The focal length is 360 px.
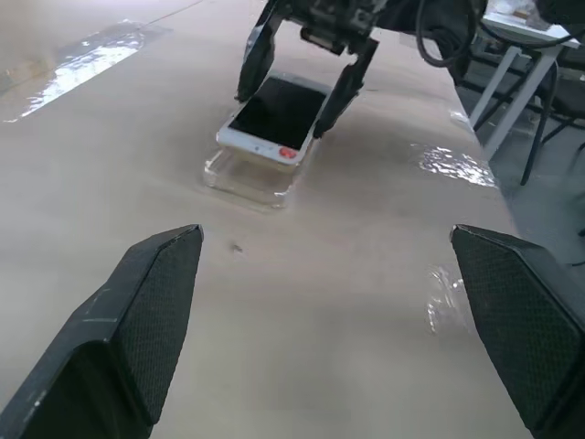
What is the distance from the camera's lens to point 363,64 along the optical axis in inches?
9.62

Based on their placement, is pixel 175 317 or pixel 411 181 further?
pixel 411 181

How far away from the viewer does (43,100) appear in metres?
0.260

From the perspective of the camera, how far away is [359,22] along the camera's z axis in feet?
0.783

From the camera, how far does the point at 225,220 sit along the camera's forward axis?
20.4cm

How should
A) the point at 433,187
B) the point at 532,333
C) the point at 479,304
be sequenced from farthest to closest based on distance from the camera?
the point at 433,187 → the point at 479,304 → the point at 532,333

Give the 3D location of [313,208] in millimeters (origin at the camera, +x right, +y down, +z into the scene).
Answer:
(12, -7, 225)

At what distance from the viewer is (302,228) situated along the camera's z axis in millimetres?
211

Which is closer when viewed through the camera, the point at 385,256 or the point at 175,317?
the point at 175,317

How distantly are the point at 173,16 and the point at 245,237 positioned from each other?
1.211 feet

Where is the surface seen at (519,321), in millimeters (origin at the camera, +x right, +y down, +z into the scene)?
(45, 20, 70)

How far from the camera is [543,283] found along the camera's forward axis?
6.5cm

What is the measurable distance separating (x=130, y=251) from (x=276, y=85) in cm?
22.6

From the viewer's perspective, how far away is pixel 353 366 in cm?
14.8

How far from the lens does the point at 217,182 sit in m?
0.227

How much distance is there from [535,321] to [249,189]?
0.181 m

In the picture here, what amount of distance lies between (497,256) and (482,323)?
0.018 m

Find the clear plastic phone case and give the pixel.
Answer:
(245, 177)
